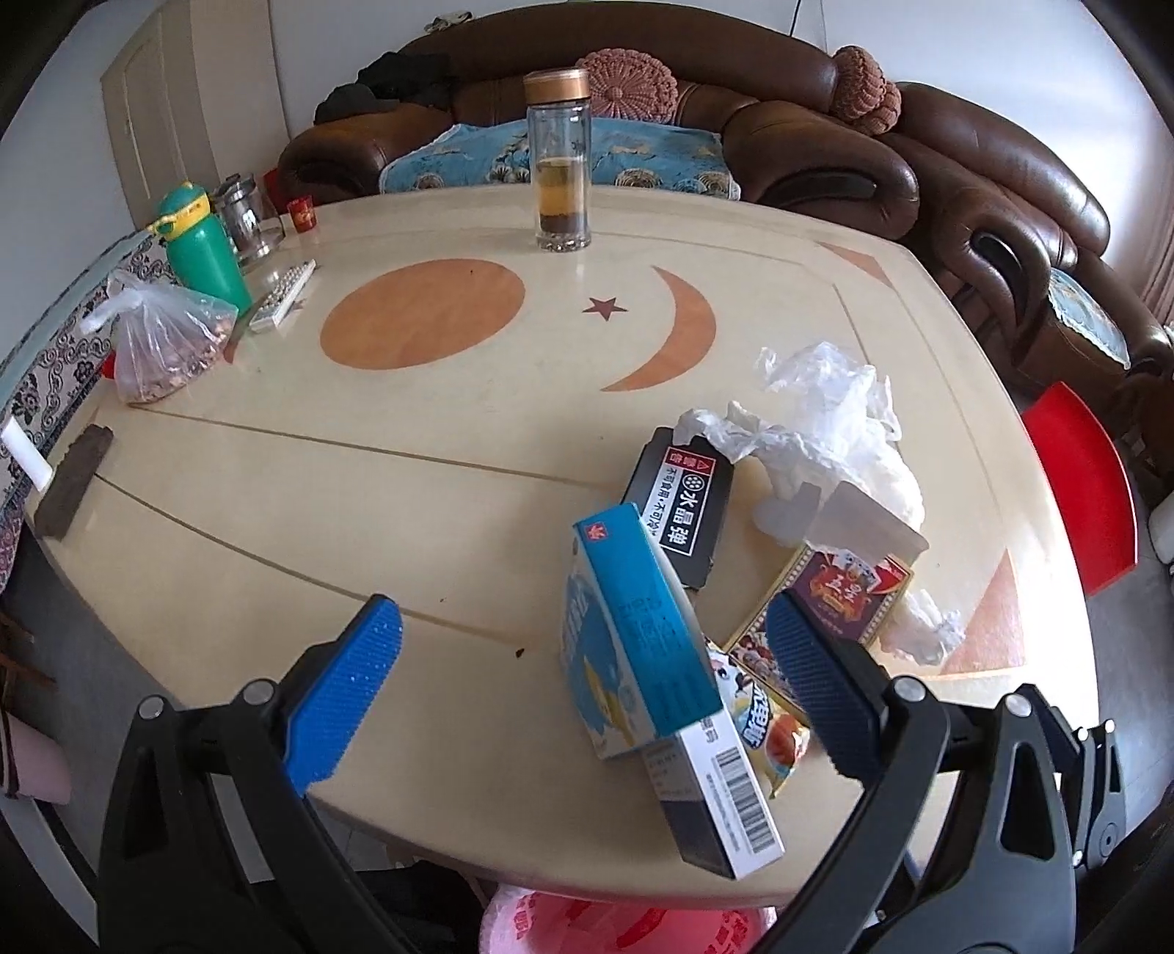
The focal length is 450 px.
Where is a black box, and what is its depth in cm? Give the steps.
Position in the image: (682, 503)
Opposite edges: (625, 493), (723, 519)
Apparent span = √((723 - 625)² + (519 - 493)²) = 101 px
Real span ≈ 5.2 cm
Distance = focal length · real span / apparent span = 450 · 5.2 / 101 = 23.2 cm
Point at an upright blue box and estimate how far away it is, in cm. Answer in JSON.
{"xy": [634, 630], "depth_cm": 10.3}
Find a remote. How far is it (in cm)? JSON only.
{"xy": [282, 293], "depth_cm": 41.3}
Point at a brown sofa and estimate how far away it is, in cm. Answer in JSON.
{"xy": [807, 139], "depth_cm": 72.9}
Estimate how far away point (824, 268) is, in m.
0.458
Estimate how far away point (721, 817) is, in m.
0.109
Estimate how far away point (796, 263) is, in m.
0.459
